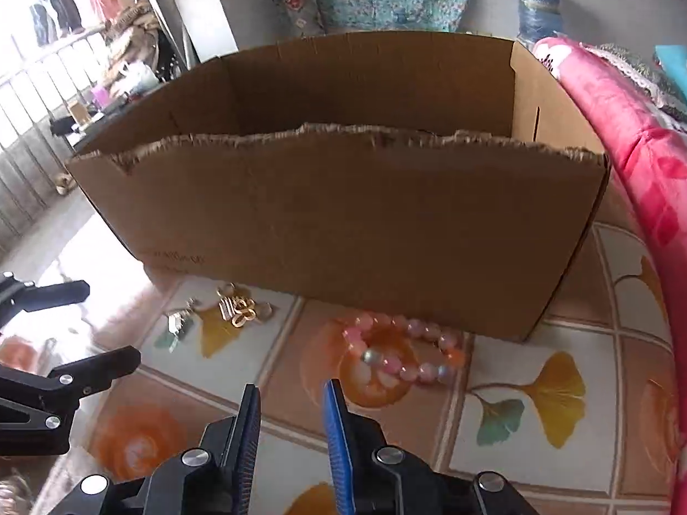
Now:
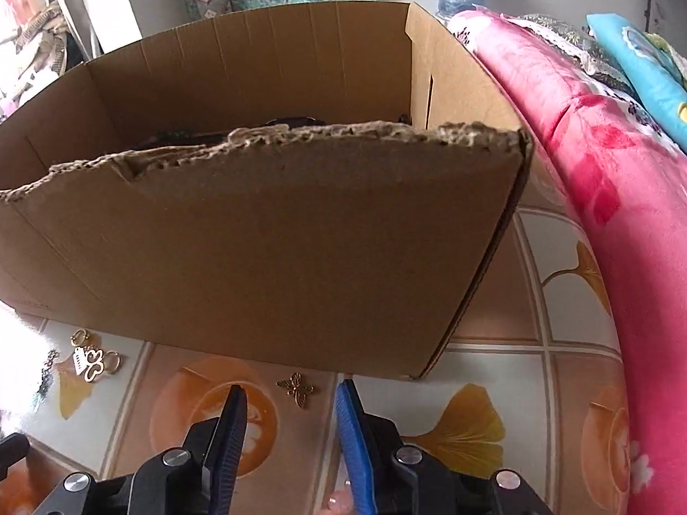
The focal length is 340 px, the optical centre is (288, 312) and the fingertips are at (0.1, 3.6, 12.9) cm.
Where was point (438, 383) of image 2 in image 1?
[537, 347]
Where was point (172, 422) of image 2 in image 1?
[323, 363]
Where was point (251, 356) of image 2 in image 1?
[392, 312]
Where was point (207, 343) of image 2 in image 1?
[353, 297]
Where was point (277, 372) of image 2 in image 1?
[414, 326]
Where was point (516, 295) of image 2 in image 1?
[594, 289]
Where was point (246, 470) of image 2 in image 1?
[386, 404]
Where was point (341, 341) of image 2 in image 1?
[463, 307]
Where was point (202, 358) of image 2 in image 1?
[351, 312]
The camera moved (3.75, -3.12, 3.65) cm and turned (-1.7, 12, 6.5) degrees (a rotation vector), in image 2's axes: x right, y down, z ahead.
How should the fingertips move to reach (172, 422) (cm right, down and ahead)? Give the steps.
Match in image 1: (323, 363)
Lens distortion: too large to triangulate
Depth ≈ 14.6 cm
Right of the camera ≈ -5.4 cm
Down from the camera ≈ 5.1 cm
From the fingertips = (right, down, depth) − fingertips = (-5.4, 5.1, 14.6) − (0.1, 3.6, 12.9) = (-5.5, 1.5, 1.7) cm
Between the fingers? no
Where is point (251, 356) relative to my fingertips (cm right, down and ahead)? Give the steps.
Match in image 1: (392, 312)
Lens distortion: too large to triangulate
Depth ≈ 15.3 cm
Right of the camera = (x − centre x) × depth / focal length = (251 − 288) × 15.3 / 340 = -1.7 cm
Down from the camera = (y − centre y) × depth / focal length = (356 − 312) × 15.3 / 340 = 2.0 cm
From the fingertips = (right, down, depth) − fingertips = (-1.7, 2.0, 15.3) − (0.1, 3.6, 12.9) = (-1.8, -1.6, 2.4) cm
Between the fingers? no
